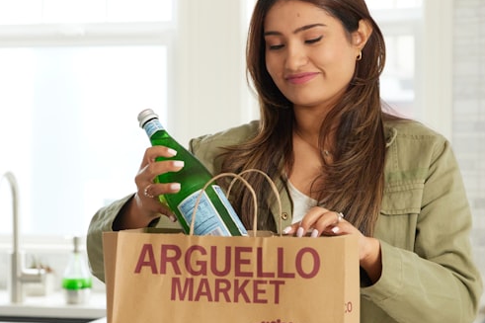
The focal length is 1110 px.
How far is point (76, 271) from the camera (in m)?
3.32
